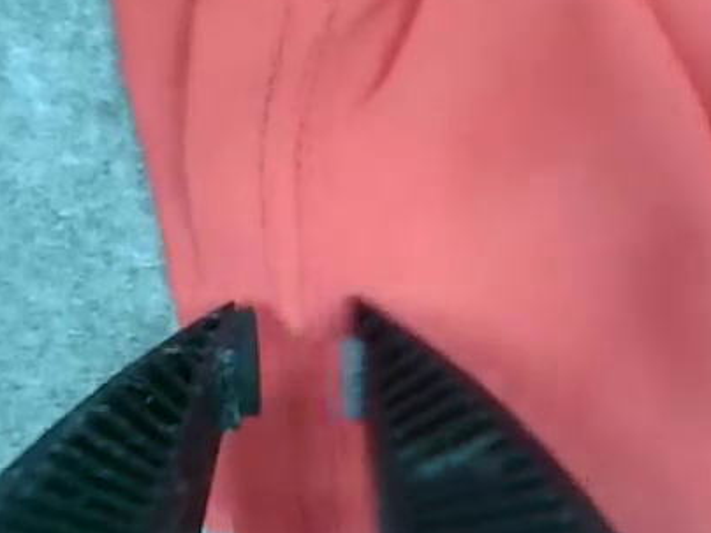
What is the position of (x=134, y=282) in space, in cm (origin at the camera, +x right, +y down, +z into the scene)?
(-3.7, 0.3, 13.1)

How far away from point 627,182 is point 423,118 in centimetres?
3.0

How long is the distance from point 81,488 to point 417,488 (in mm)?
38

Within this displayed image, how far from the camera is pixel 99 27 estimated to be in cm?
10.9

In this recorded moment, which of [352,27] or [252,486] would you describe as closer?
[352,27]

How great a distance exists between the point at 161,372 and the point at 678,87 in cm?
8.0

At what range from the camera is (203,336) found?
0.118 meters

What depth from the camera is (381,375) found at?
0.365ft

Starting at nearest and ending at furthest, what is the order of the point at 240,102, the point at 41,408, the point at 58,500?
the point at 58,500
the point at 240,102
the point at 41,408

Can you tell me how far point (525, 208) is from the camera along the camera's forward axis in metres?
0.119

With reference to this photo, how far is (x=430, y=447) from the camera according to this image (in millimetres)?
98

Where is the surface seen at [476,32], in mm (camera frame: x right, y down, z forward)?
(16, -32, 108)

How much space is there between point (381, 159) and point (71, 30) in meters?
0.048

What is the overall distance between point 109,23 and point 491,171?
0.058 metres

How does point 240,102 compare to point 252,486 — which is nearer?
point 240,102

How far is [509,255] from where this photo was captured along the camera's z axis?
0.123m

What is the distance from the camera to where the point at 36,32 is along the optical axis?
10.9cm

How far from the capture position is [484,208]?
0.119 meters

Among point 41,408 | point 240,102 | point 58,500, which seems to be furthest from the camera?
point 41,408

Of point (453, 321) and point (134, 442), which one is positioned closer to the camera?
point (134, 442)

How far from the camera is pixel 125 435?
0.099 meters

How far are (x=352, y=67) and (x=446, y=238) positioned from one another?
1.17 inches

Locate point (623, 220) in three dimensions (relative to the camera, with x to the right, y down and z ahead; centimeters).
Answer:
(3.9, -0.7, 12.0)
